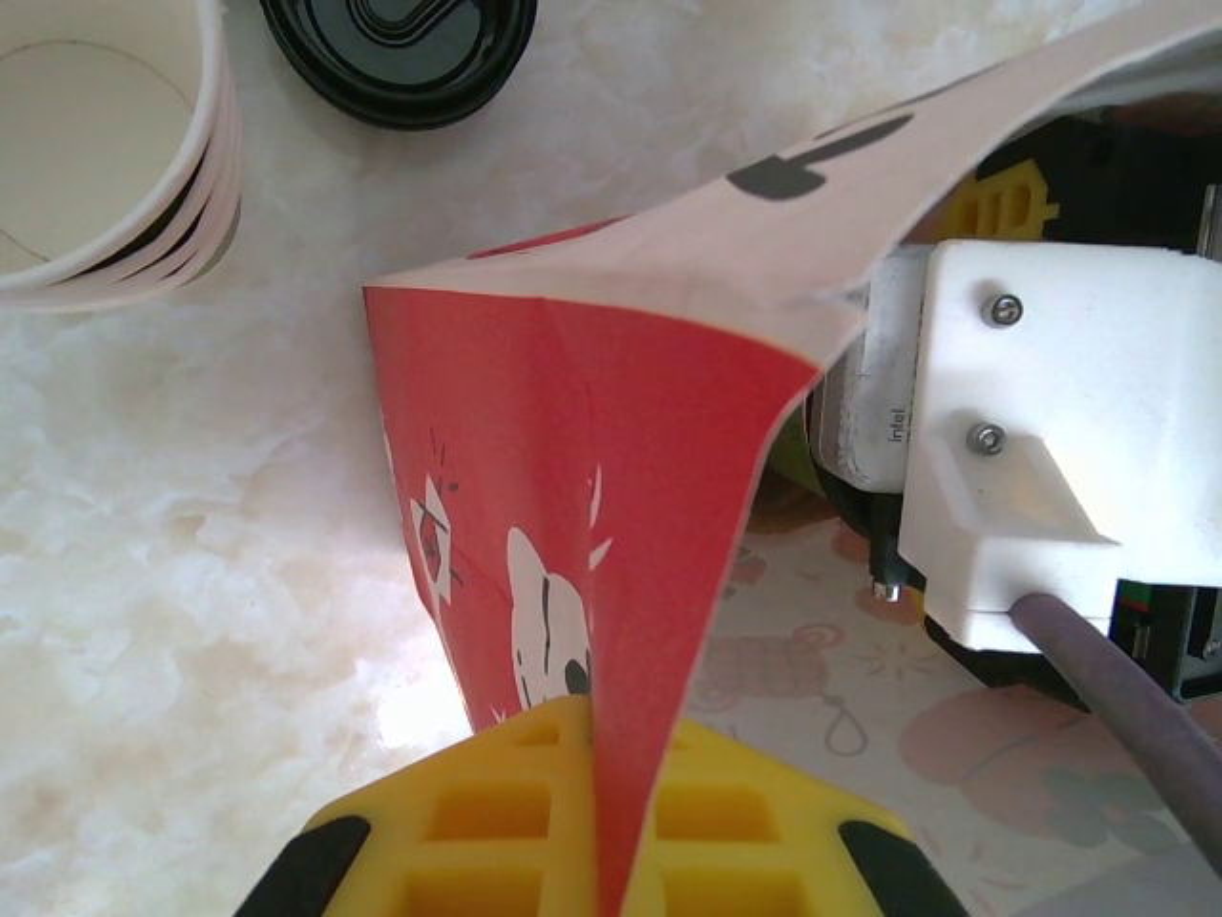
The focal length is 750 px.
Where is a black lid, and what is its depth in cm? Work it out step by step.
Location: (405, 65)
Opposite edges: (293, 64), (514, 64)
Span in pixels = 514 - 293 = 221 px
Real span ≈ 7.3 cm
Depth = focal length · real span / span in pixels = 750 · 7.3 / 221 = 24.8 cm
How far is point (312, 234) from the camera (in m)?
0.273
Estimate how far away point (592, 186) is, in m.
0.306
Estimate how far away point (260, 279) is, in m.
0.270
